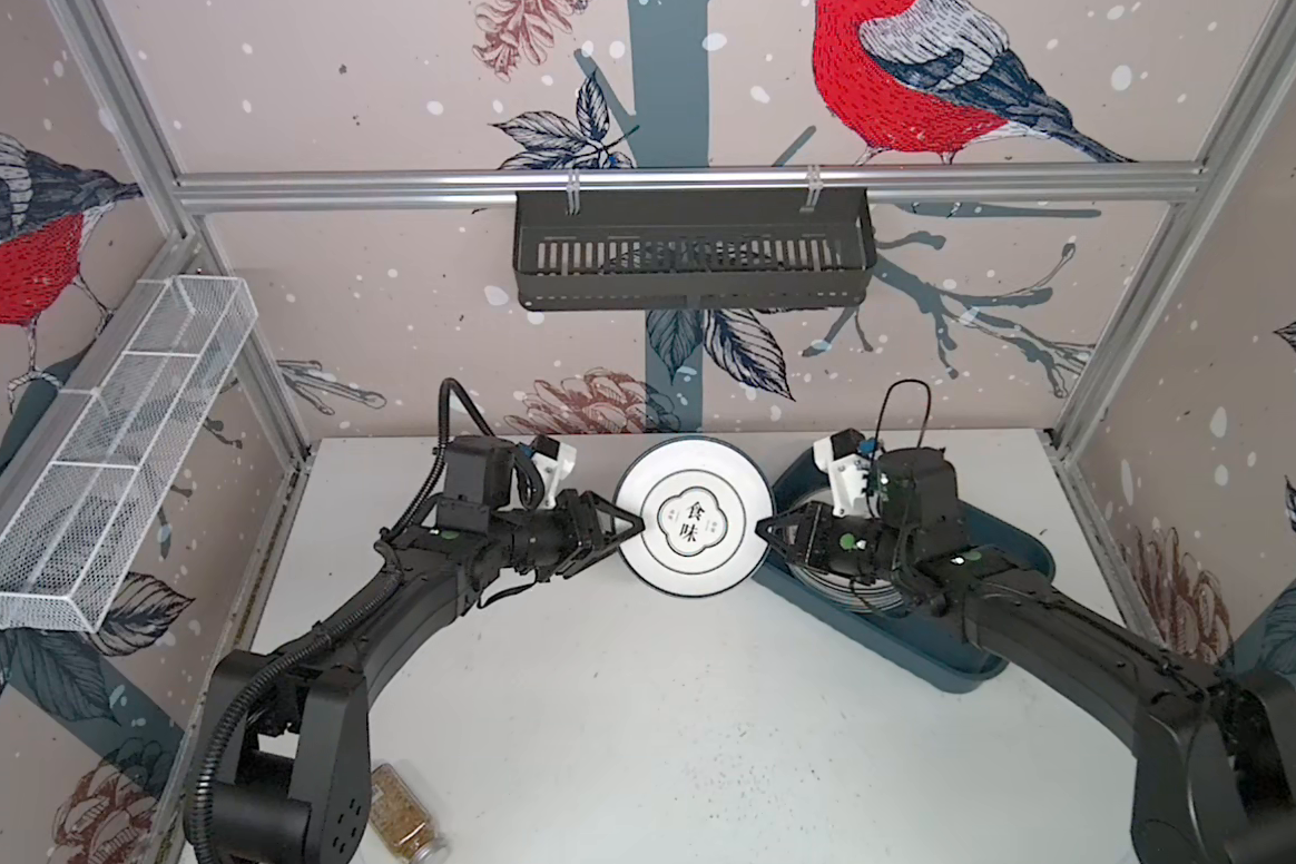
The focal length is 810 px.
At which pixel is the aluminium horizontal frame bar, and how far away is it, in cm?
(562, 190), 91.4 cm
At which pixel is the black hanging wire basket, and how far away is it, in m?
(577, 248), 0.954 m
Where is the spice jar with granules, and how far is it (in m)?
(401, 822), 0.823 m
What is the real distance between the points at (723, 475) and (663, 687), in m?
0.267
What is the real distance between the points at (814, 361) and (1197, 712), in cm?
78.8
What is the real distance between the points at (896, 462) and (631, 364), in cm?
54.1
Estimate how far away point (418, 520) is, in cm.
73.4
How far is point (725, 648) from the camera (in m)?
1.006
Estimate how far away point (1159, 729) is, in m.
0.459
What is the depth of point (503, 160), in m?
0.952
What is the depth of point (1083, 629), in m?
0.564
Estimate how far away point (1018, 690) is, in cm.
96.5
